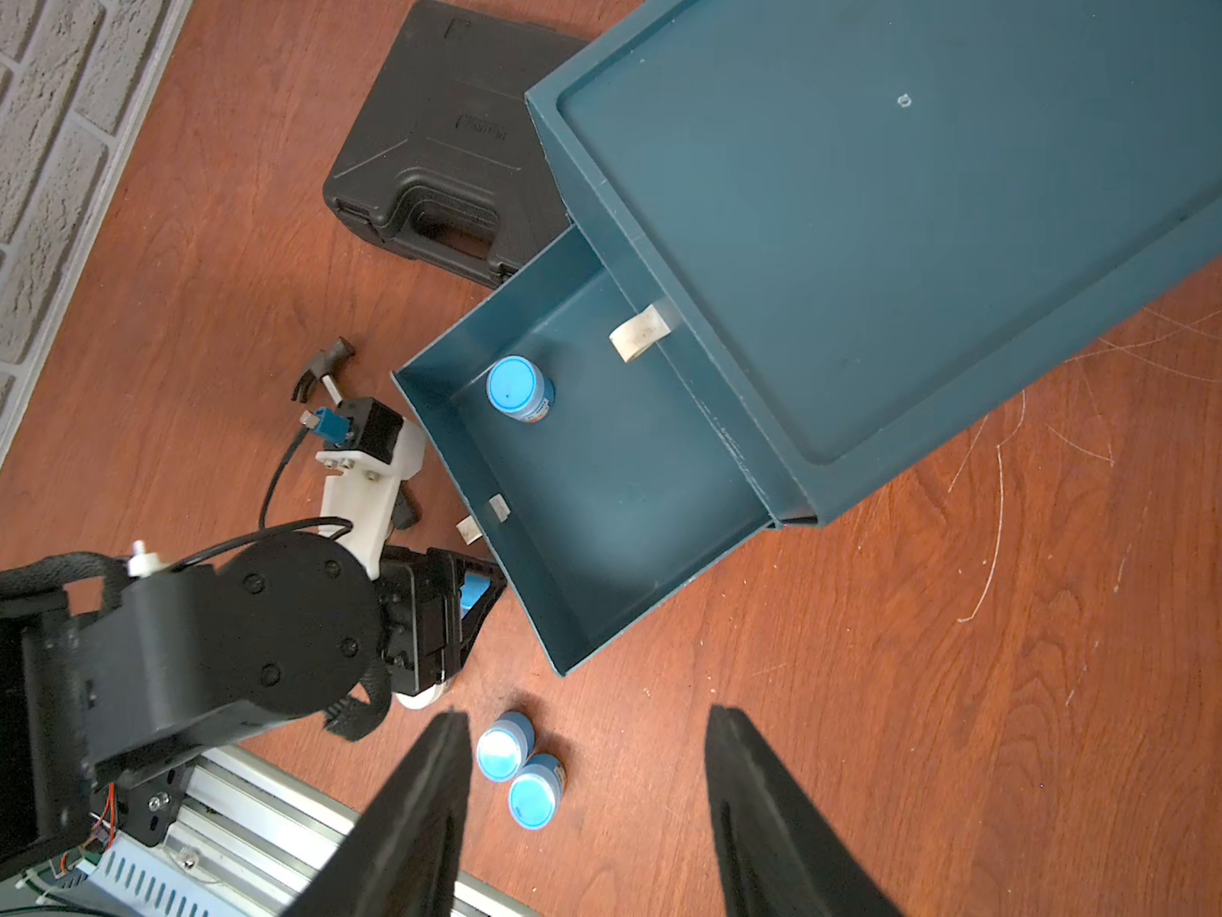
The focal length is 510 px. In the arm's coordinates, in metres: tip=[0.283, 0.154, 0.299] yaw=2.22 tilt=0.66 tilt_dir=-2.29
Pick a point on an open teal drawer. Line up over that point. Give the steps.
Open teal drawer: at (638, 491)
Where the gripper would land: (660, 603)
Error right in the picture ≈ -0.011 m
Error up in the picture ≈ 0.071 m
Picture right, in the arm's axes = (cos(yaw), sin(yaw)) = (cos(2.22), sin(2.22)) = (-0.605, 0.797)
Picture up, in the arm's axes = (-sin(yaw), cos(yaw)) = (-0.797, -0.605)
Move = error right * picture right + error up * picture up = -0.011 * (-0.605, 0.797) + 0.071 * (-0.797, -0.605) = (-0.050, -0.052) m
New position = tip + move = (0.283, 0.154) + (-0.050, -0.052) = (0.233, 0.102) m
Length of the move = sqrt((-0.050)^2 + (-0.052)^2) = 0.072 m
Already lined up (within 0.02 m)? 0.072 >= 0.02, so no
